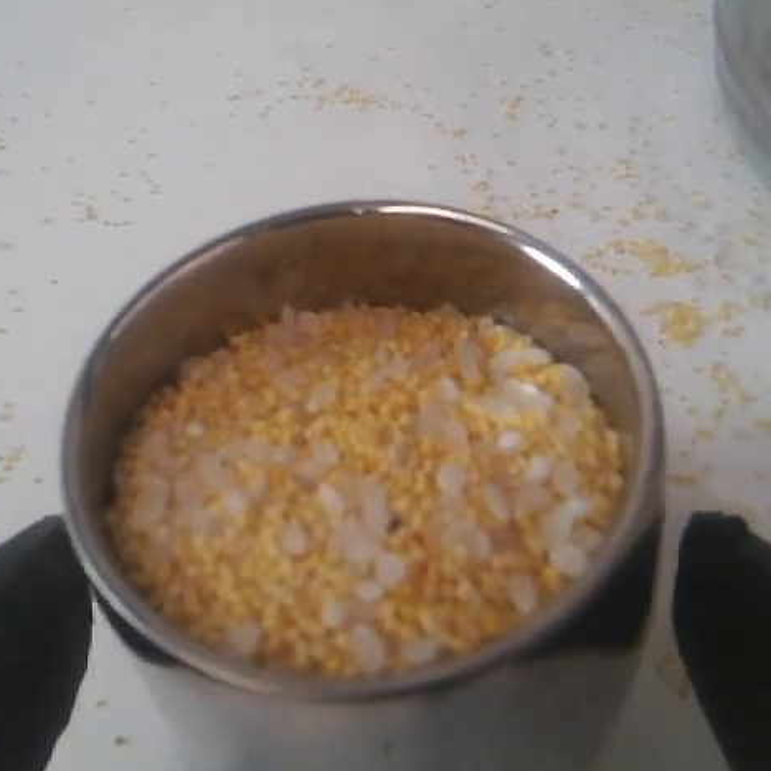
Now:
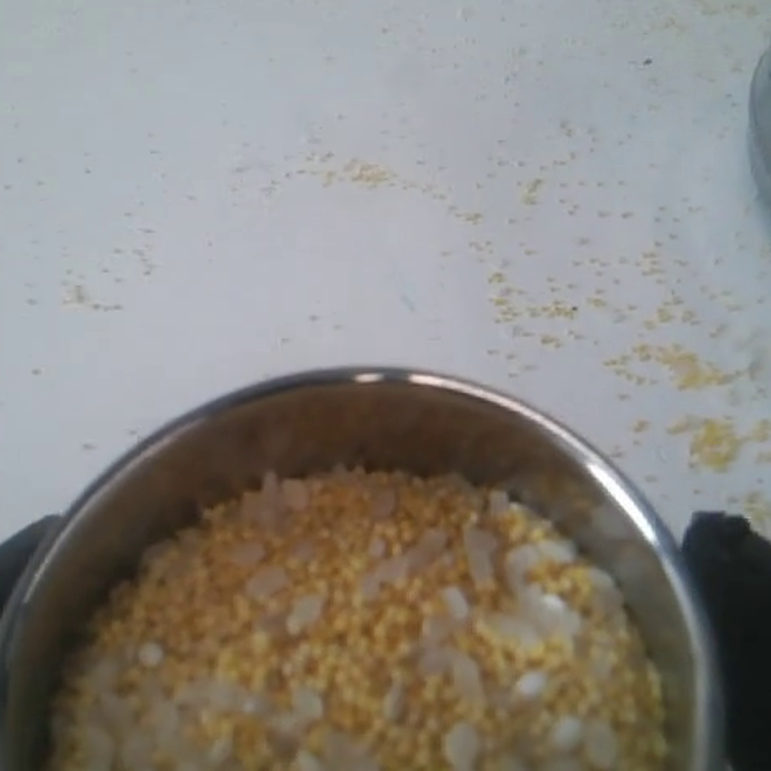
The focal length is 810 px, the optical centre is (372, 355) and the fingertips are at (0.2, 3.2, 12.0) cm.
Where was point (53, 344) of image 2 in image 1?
[69, 256]
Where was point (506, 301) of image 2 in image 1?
[489, 206]
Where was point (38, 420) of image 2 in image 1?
[60, 322]
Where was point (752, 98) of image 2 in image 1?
[716, 11]
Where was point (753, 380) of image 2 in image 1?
[719, 268]
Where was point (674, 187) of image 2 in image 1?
[647, 99]
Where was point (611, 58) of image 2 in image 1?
out of view
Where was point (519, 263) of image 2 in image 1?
[501, 172]
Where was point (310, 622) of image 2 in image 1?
[326, 404]
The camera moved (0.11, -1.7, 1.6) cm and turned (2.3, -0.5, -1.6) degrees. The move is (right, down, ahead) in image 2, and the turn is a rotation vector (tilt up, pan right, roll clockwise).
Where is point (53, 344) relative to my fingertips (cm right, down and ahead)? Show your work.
Match in image 1: (69, 256)
Lens distortion: small
Corrected for the turn = (69, 256) rotated by (-2.3, 0.5, 1.6) degrees = (81, 281)
Disparity in y = 281 - 344 = -63 px
Pixels from centre = 281 - 355 = -74 px
Depth = (focal length × move down - pixels from centre × move ahead) / disparity = (810 × (-1.7) - (-74) × 1.6) / (-63) = (-1377 - (-118.4)) / (-63) = -1258.6 / (-63) = 20.0 cm
Right of the camera = (x - centre x) × depth / focal length = (53 - 372) × 20.0 / 810 = -7.9 cm
Down from the camera = (y - centre y) × depth / focal length = (344 - 355) × 20.0 / 810 = -0.3 cm
From the fingertips = (right, down, depth) - fingertips = (-7.9, -0.3, 20.0) - (0.2, 3.2, 12.0) = (-8.1, -3.5, 8.0) cm
Would the fingertips close on that exact spot? no
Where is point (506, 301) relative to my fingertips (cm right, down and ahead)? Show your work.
Match in image 1: (489, 206)
Lens distortion: small
Corrected for the turn = (489, 206) rotated by (-2.3, 0.5, 1.6) degrees = (499, 243)
Disparity in y = 243 - 301 = -58 px
Pixels from centre = 243 - 355 = -112 px
Depth = (focal length × move down - pixels from centre × move ahead) / disparity = (810 × (-1.7) - (-112) × 1.6) / (-58) = (-1377 - (-179.2)) / (-58) = -1197.8 / (-58) = 20.7 cm
Right of the camera = (x - centre x) × depth / focal length = (506 - 372) × 20.7 / 810 = 3.4 cm
Down from the camera = (y - centre y) × depth / focal length = (301 - 355) × 20.7 / 810 = -1.4 cm
From the fingertips = (right, down, depth) - fingertips = (3.4, -1.4, 20.7) - (0.2, 3.2, 12.0) = (3.2, -4.6, 8.7) cm
Would the fingertips close on that exact spot? no
